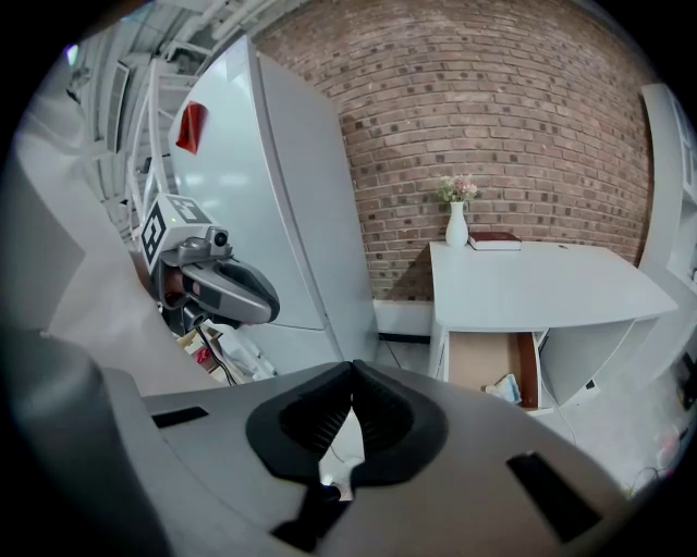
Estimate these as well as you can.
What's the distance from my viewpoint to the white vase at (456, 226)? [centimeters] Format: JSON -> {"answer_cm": 71.1}
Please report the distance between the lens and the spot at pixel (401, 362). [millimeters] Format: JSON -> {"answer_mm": 1162}
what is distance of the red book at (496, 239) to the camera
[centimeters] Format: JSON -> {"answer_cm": 62.3}
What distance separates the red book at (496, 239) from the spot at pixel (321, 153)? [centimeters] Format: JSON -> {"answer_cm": 85.1}
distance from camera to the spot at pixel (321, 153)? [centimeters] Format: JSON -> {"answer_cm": 52.7}
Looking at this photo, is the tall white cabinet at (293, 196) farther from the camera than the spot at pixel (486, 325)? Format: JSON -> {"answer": true}
